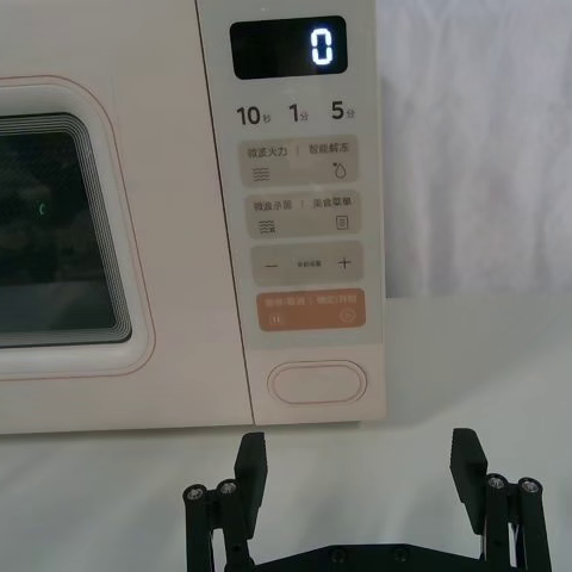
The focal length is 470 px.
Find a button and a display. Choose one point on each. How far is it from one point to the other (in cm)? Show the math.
Button: pixel (302, 381), depth ≈ 27.1 cm
Display: pixel (298, 47), depth ≈ 21.0 cm
Difference across the image ≈ 16.2 cm
Depth difference = 27.1 - 21.0 = 6.1 cm
Distance = √(difference across the image² + depth difference²) = √(16.2² + 6.1²) = 17.3 cm
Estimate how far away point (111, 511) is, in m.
0.242
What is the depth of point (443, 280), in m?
0.574
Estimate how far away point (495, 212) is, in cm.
54.3
